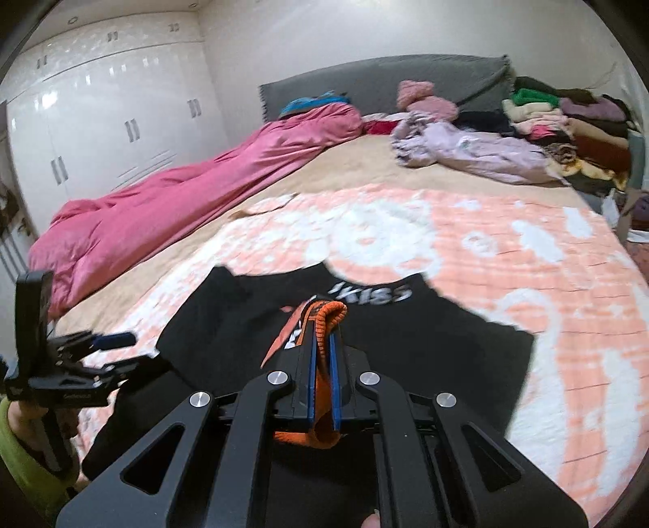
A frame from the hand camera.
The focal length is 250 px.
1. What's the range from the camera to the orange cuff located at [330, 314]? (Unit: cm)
11.2cm
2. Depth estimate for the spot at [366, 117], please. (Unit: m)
1.484m
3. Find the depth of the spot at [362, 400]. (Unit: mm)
69mm
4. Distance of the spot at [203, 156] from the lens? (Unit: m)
2.278m
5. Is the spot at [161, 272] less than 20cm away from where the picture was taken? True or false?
false
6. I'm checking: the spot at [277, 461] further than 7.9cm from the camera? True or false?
true
